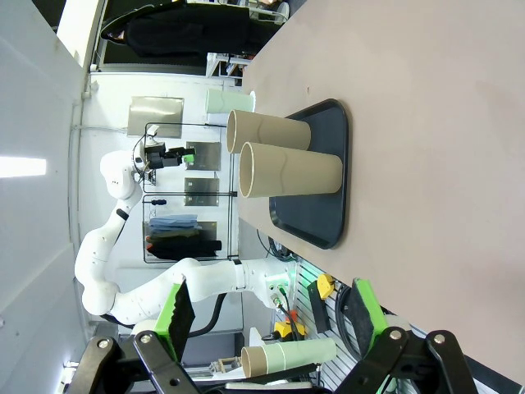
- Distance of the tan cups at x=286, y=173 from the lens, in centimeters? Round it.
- 44 cm
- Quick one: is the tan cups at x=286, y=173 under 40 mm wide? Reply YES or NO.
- NO
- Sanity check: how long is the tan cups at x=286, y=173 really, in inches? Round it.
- 7 in
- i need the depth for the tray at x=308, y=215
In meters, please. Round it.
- 0.60 m
